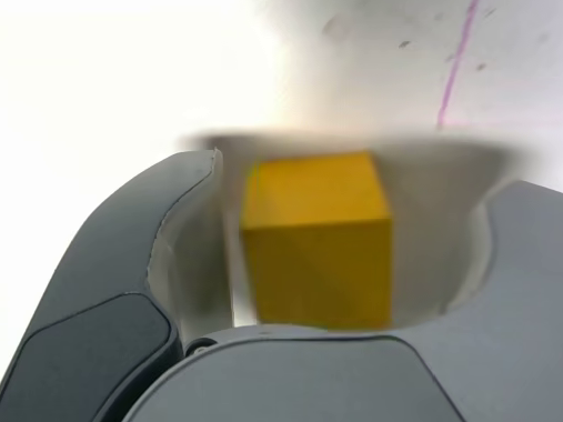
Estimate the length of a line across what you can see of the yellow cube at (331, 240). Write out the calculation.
Actual size ≈ 3.8 cm
Opposite edges: (243, 240), (391, 240)
Size in pixels = 391 − 243 = 148 px
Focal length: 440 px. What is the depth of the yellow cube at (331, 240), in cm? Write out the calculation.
Distance = focal length × actual size / size in pixels = 440 × 3.8 / 148 = 11.3 cm
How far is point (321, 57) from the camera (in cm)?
13.1
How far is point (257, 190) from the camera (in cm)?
13.3
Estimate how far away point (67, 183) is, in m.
0.171
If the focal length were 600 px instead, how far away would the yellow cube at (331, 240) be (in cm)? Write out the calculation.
Distance = focal length × actual size / size in pixels = 600 × 3.8 / 148 = 15.4 cm
